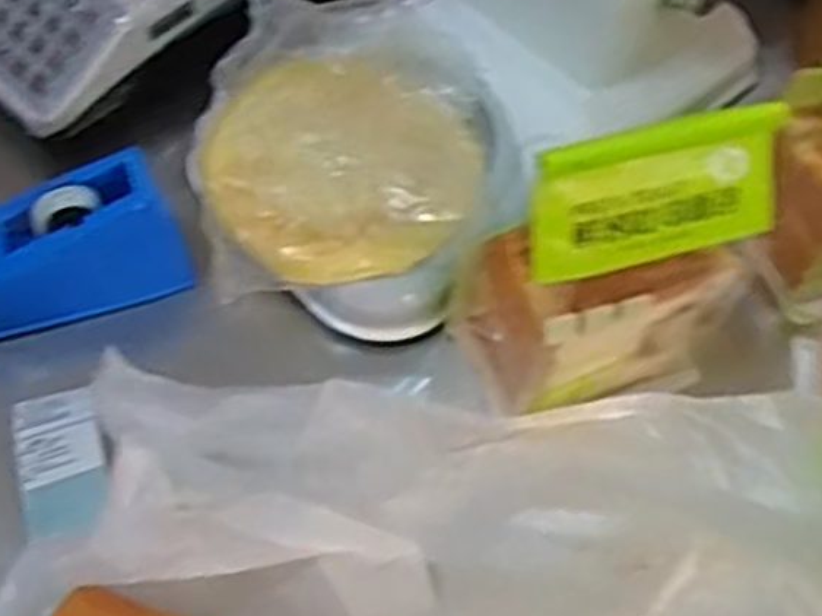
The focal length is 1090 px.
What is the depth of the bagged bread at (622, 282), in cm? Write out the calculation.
Opposite edges: (463, 274), (754, 274)
Real span ≈ 16.2 cm
Span in the image = 754 - 463 = 291 px
Depth = focal length · real span / span in the image = 1090 · 16.2 / 291 = 60.7 cm
